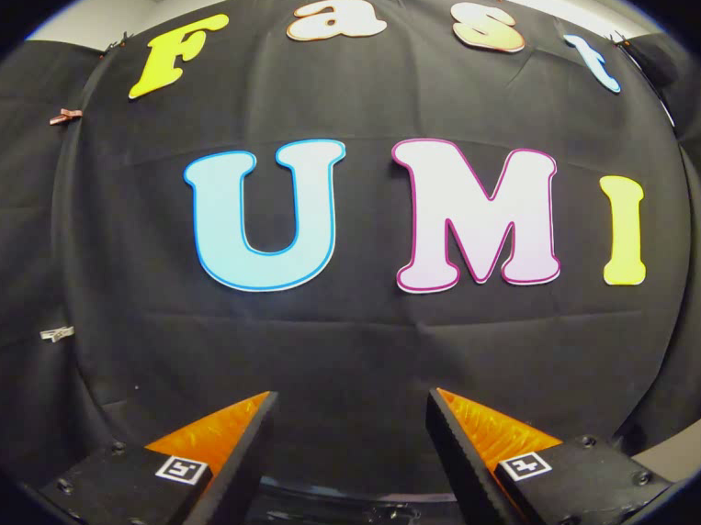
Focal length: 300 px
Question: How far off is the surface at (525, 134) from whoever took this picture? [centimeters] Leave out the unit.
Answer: 49.1

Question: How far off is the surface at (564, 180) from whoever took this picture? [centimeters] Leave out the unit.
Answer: 49.4

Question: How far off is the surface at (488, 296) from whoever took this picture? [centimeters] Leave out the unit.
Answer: 52.4

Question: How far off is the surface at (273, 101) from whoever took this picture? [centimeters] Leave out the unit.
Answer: 51.2

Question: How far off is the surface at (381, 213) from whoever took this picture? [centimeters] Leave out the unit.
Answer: 52.3

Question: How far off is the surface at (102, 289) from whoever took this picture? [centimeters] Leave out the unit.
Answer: 56.3

